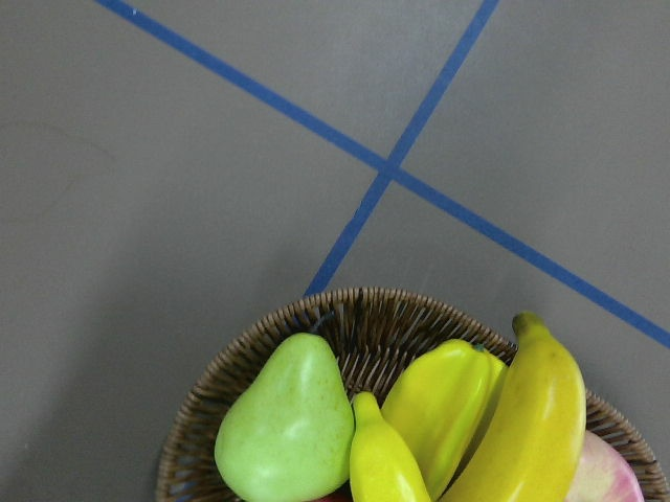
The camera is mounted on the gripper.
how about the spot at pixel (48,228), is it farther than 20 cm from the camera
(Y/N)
Y

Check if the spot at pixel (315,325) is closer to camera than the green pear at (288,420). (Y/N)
N

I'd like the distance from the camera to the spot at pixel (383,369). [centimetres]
~31.3 cm

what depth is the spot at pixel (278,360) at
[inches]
~10.3 in

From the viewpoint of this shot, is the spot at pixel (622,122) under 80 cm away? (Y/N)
Y

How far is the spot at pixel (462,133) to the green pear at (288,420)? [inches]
~8.9 in

